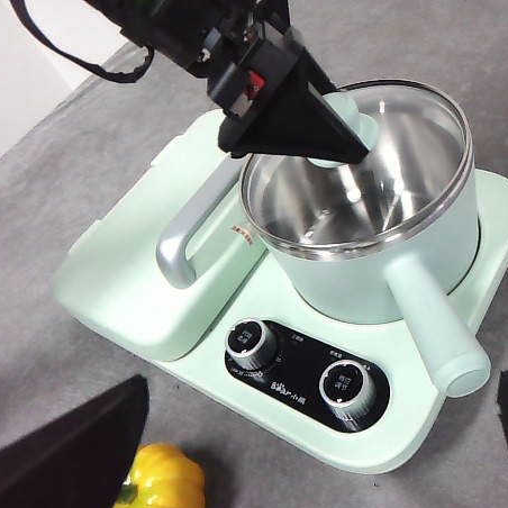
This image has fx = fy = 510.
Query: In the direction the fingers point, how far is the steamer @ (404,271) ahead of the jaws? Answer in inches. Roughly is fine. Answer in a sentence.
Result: Projected onto the approach axis, the distance from the fingertips to the steamer @ (404,271) comes to 7 inches.
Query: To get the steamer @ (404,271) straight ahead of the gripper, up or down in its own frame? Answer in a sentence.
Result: For pointing at the steamer @ (404,271), the required vertical shift in the gripper's frame is down.
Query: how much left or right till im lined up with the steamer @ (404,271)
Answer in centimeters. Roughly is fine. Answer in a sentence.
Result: The left-right offset of the steamer @ (404,271) with respect to the end effector is 5 centimeters right.
